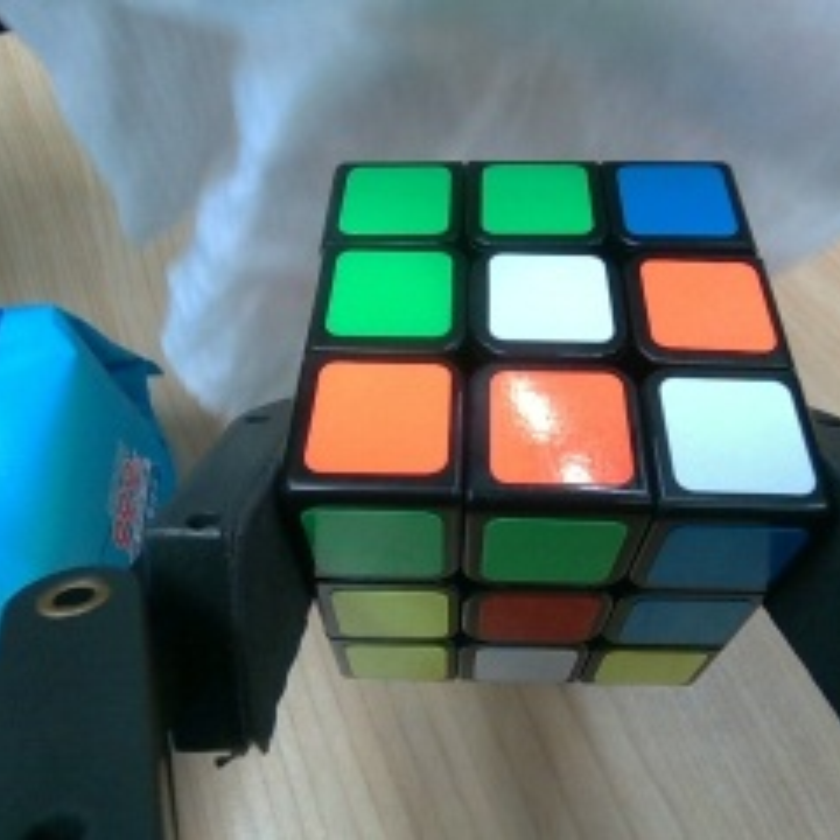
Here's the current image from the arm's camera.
(1) Which side of the image centre is crowded by the glossy multicoloured puzzle cube near <554, 498>, left or right? Return JSON.
Solution: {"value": "right"}
(2) If you stood in front of the camera looking at it, would the glossy multicoloured puzzle cube near <554, 498> be on your right? Return JSON.
Solution: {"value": "no"}
